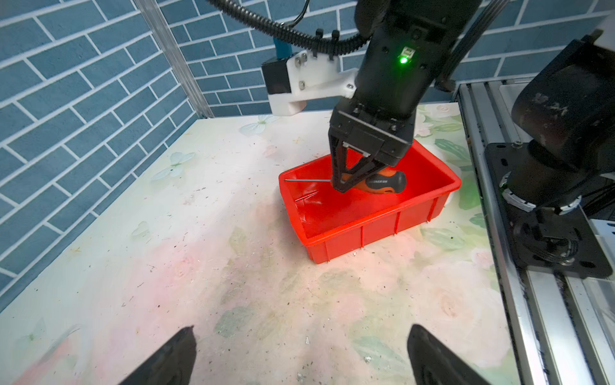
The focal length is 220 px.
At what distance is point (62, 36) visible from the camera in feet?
1.43

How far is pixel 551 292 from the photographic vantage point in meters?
0.21

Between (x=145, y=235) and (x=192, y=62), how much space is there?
49.9cm

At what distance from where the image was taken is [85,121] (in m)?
0.48

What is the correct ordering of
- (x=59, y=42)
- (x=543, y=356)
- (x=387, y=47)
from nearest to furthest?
1. (x=387, y=47)
2. (x=543, y=356)
3. (x=59, y=42)

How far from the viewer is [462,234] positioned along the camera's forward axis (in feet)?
0.89

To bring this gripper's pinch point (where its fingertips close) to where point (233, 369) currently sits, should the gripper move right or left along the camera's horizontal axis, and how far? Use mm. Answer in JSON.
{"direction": "left", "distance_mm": 73}

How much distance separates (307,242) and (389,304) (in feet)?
0.37

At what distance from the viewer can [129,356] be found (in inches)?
10.34

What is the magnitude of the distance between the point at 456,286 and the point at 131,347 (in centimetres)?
39.4

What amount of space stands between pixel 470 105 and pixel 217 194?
52.5 centimetres

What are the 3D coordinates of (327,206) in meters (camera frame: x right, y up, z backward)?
(0.039, -0.007, -0.341)

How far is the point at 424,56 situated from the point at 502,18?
1.365 ft

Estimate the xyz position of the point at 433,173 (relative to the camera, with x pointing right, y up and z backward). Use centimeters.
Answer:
(16.6, 3.3, -27.2)

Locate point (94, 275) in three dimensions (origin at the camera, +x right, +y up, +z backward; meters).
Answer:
(-0.348, -0.115, -0.359)

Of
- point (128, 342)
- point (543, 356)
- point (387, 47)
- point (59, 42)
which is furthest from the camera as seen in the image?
point (59, 42)

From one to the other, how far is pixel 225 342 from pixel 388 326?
0.598 ft

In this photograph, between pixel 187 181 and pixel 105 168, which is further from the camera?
pixel 105 168

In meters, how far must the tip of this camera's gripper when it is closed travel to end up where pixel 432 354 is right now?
0.05

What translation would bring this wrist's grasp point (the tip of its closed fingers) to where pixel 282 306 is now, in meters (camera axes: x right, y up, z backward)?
(-0.023, -0.067, -0.166)

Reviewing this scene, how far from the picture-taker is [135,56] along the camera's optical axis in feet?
1.84

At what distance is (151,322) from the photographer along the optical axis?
28.4 centimetres

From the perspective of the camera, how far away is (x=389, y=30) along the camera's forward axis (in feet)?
0.49

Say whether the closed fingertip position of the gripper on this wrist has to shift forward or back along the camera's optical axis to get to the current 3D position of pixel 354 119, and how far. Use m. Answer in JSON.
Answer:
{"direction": "forward", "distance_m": 0.081}

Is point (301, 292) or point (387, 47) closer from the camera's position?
point (387, 47)

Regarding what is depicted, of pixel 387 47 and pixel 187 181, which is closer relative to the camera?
pixel 387 47

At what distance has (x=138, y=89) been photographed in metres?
0.58
